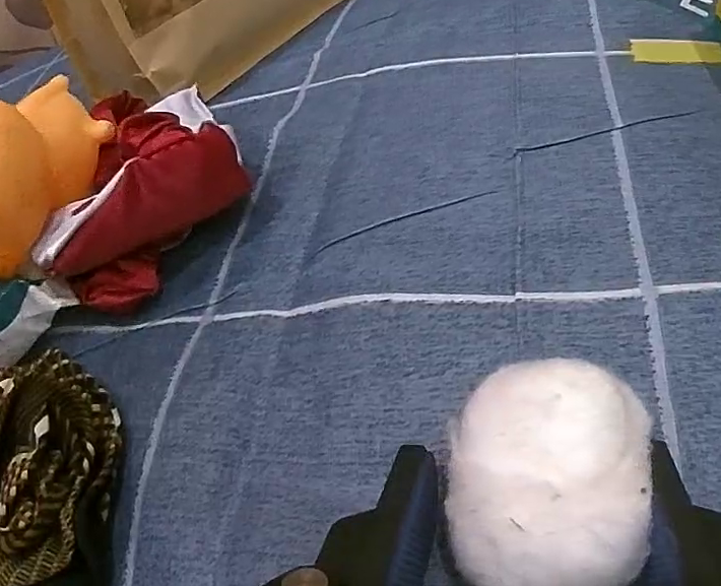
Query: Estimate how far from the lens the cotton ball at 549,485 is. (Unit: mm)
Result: Roughly 92 mm.
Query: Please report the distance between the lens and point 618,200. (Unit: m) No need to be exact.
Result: Roughly 0.16 m.
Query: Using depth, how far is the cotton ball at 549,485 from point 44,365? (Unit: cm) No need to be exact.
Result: Roughly 14 cm.
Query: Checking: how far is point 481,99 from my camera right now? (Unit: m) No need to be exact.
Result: Roughly 0.22 m.
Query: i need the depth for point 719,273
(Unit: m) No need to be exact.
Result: Roughly 0.14 m.
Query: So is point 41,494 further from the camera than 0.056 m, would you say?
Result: Yes.
